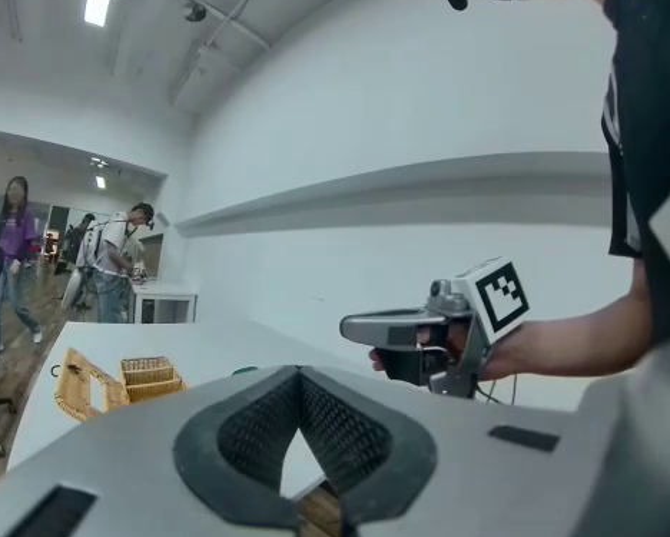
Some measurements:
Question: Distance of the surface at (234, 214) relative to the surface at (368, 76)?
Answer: Measured in 3D, the distance from the surface at (368, 76) to the surface at (234, 214) is 128.9cm.

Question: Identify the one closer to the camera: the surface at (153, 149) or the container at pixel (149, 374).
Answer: Of the container at pixel (149, 374) and the surface at (153, 149), the one nearer the lens is the container at pixel (149, 374).

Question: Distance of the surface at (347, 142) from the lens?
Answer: The distance from the camera to the surface at (347, 142) is 82.1cm.

